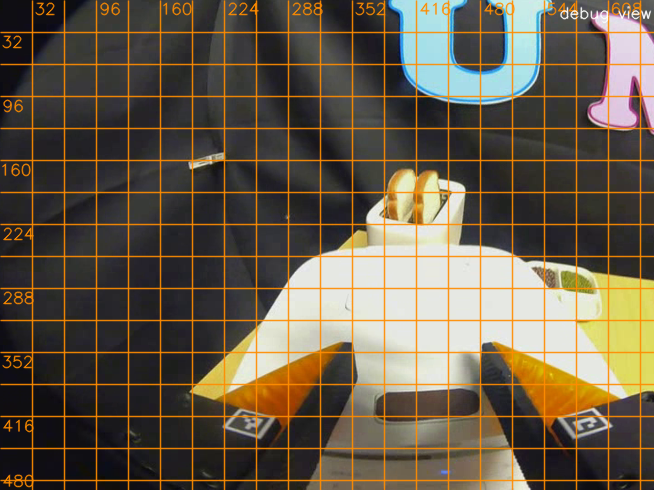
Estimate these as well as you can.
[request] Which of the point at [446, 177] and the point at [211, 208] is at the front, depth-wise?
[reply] The point at [446, 177].
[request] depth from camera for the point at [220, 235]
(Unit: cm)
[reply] 80.6 cm.
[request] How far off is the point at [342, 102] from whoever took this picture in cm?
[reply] 54.3 cm.
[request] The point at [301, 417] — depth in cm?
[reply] 9.3 cm.
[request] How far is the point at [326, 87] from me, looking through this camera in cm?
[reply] 53.9 cm.
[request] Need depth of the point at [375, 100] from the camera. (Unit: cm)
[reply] 51.0 cm.
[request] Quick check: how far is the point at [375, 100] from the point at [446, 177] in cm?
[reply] 23.0 cm.
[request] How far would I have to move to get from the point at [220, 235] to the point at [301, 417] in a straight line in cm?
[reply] 77.8 cm.
